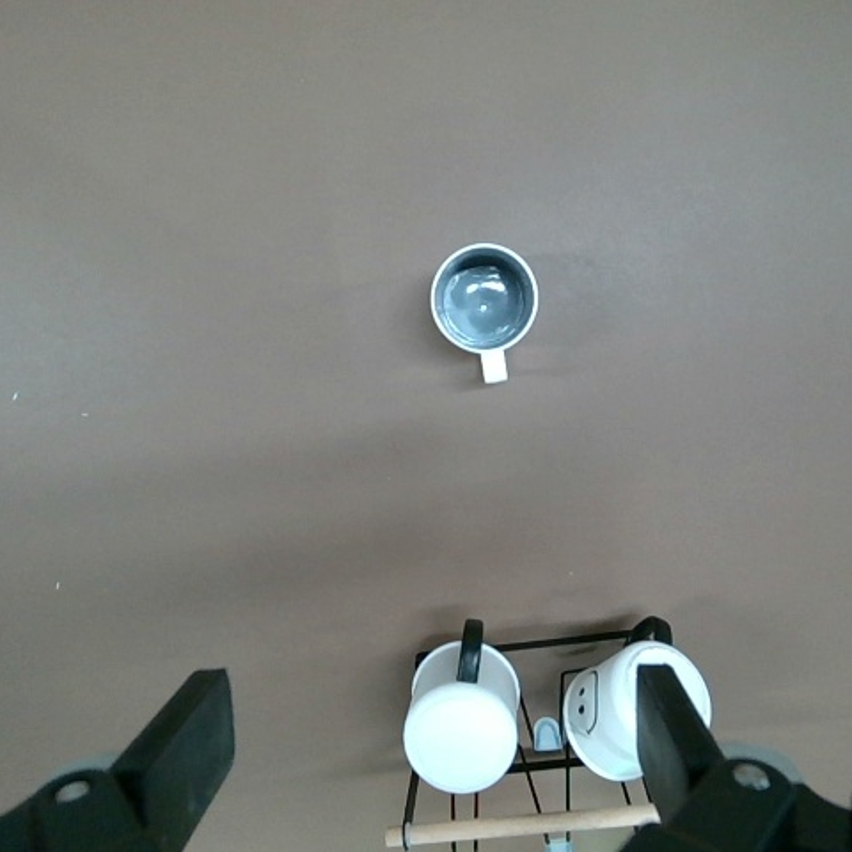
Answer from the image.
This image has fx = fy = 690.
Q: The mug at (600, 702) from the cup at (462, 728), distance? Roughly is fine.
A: 4 inches or so.
